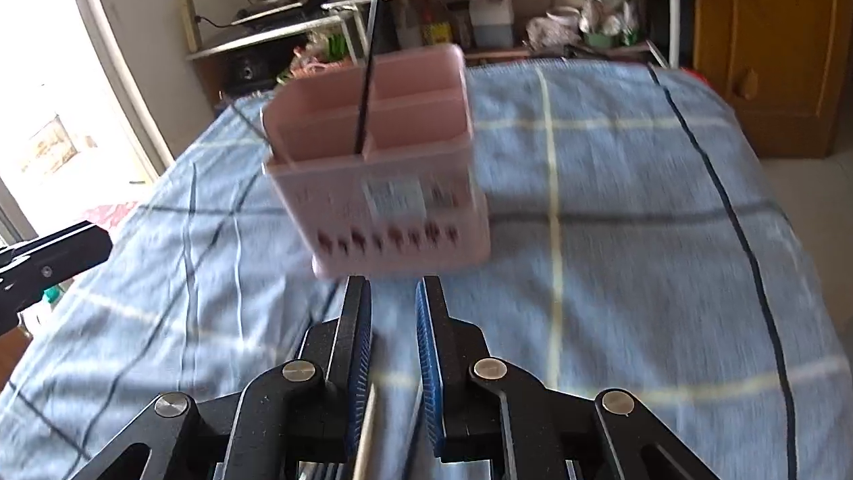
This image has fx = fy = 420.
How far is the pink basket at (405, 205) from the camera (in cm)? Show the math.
Actual size ≈ 13.8 cm
Edge pixels: (274, 184), (472, 153)
Size in pixels = sqrt((472 - 274)^2 + (184 - 153)^2) = 200 px
Depth = focal length * actual size / size in pixels = 420 * 13.8 / 200 = 29.0 cm
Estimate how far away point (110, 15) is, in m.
1.139
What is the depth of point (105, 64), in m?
1.218
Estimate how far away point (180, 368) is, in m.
0.286
